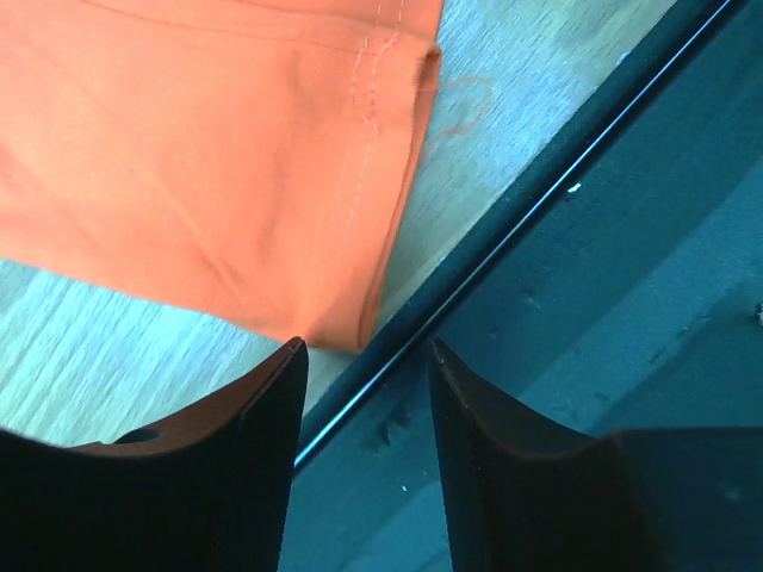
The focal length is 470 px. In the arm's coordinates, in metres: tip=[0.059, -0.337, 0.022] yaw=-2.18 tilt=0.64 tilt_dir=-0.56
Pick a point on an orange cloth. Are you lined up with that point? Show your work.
Orange cloth: at (210, 155)
Going straight down, the gripper lands at: (366, 340)
Error right in the picture ≈ -0.050 m
Error up in the picture ≈ 0.061 m
Picture right, in the arm's axes = (cos(yaw), sin(yaw)) = (cos(-2.18), sin(-2.18)) = (-0.572, -0.820)
Picture up, in the arm's axes = (-sin(yaw), cos(yaw)) = (0.820, -0.572)
Move = error right × picture right + error up × picture up = -0.050 × (-0.572, -0.820) + 0.061 × (0.820, -0.572) = (0.079, 0.006) m
New position = tip + move = (0.059, -0.337) + (0.079, 0.006) = (0.138, -0.331) m
Distance to move = √(0.079² + 0.006²) = 0.079 m
Lined up (within 0.02 m)? 0.079 ≥ 0.02, so no
